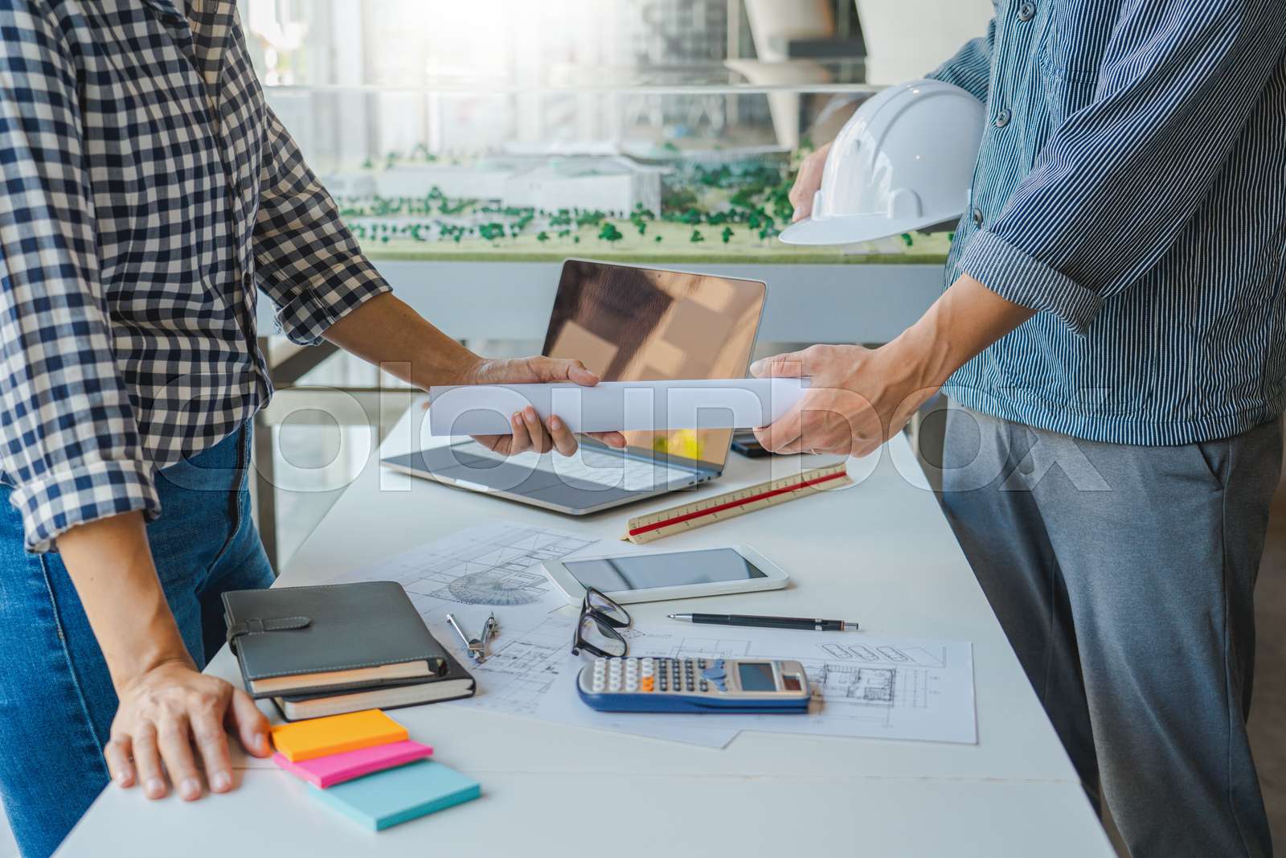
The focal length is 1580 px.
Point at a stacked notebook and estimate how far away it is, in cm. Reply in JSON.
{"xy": [340, 649], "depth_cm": 125.2}
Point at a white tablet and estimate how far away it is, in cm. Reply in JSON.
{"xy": [669, 574], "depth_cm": 145.5}
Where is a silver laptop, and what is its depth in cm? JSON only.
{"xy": [620, 350], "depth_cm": 180.8}
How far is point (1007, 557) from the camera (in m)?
1.74
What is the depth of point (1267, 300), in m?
1.52
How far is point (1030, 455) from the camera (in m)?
1.64
